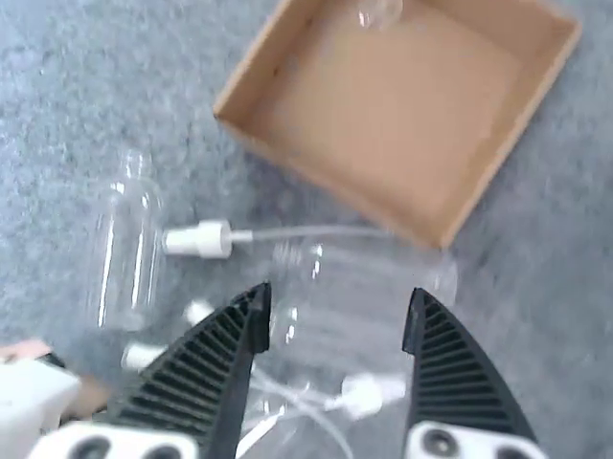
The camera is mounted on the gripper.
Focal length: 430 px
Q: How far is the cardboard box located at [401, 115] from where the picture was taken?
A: around 296 millimeters
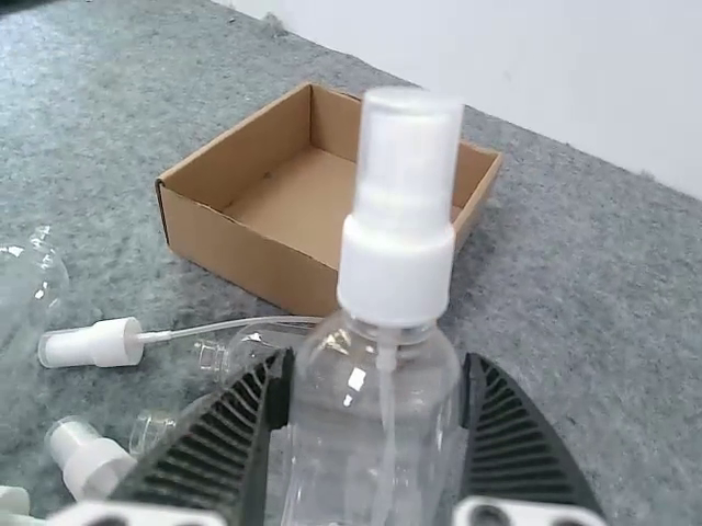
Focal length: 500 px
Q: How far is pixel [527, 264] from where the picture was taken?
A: around 299 millimeters
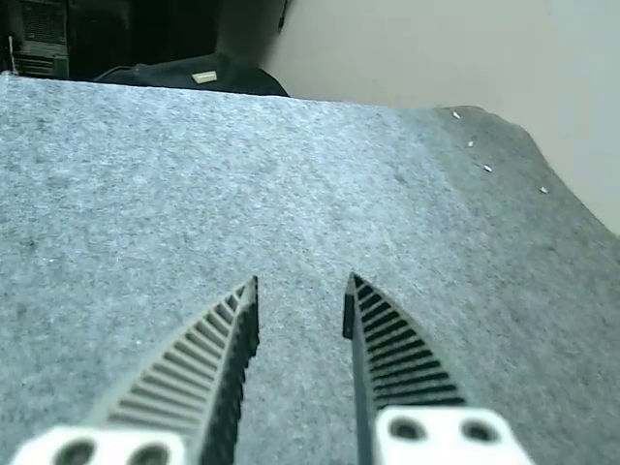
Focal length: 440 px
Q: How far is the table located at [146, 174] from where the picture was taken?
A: around 265 millimeters
